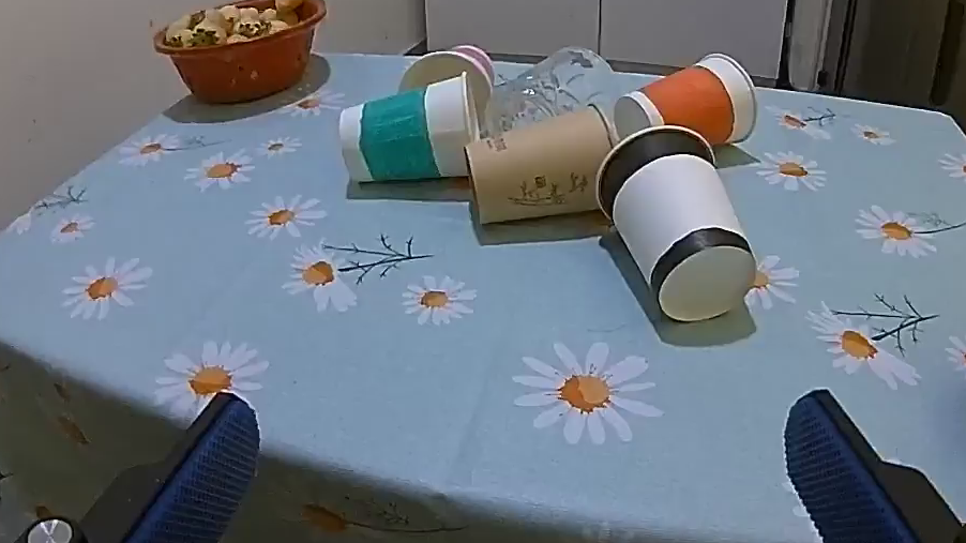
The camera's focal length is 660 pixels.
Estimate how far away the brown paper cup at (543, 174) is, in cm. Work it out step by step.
True size ≈ 5.8 cm
Opposite edges: (537, 122), (549, 216)
Apparent size = √((549 − 537)² + (216 − 122)²) = 95 px
Depth = focal length × true size ÷ apparent size = 660 × 5.8 ÷ 95 = 40.3 cm
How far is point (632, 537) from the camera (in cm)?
23.2
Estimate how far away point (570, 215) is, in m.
0.423
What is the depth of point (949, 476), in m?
0.233
